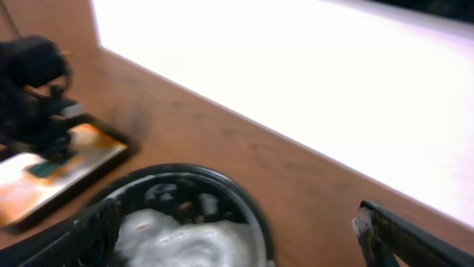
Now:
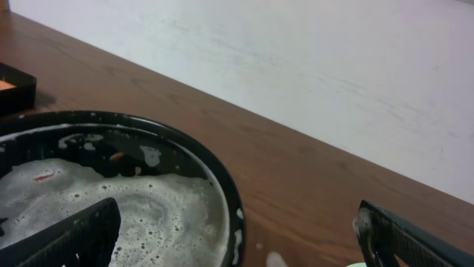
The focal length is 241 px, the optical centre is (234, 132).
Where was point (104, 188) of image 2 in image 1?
[181, 234]
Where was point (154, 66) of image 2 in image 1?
[211, 96]
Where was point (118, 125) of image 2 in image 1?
[186, 173]
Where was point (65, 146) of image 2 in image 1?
[153, 196]
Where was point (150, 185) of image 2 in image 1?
[211, 232]
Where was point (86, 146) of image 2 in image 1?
[166, 196]
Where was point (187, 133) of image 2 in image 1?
[238, 174]
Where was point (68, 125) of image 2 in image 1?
[153, 176]
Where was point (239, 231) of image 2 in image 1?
out of view
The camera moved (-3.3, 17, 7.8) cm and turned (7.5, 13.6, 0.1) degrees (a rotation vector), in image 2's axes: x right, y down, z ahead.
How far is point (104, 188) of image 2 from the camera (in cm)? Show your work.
Same point in image 1: (181, 234)
Lens distortion: small
Without the rotation = (181, 234) rotated by (-7.5, -13.6, -0.1) degrees = (110, 286)
Disparity in y = 286 - 188 = 98 px
Pixels from centre = 286 - 132 = 154 px
Depth = (focal length * move down - pixels from centre * move ahead) / disparity = (241 * 17 - 154 * 7.8) / 98 = (4097 - 1201.2) / 98 = 2895.8 / 98 = 29.5 cm
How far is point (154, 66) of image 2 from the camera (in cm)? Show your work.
Same point in image 1: (211, 96)
Lens distortion: small
Without the rotation = (211, 96) rotated by (-7.5, -13.6, -0.1) degrees = (151, 127)
Disparity in y = 127 - 66 = 61 px
Pixels from centre = 127 - 132 = -5 px
Depth = (focal length * move down - pixels from centre * move ahead) / disparity = (241 * 17 - (-5) * 7.8) / 61 = (4097 - (-39)) / 61 = 4136 / 61 = 67.8 cm
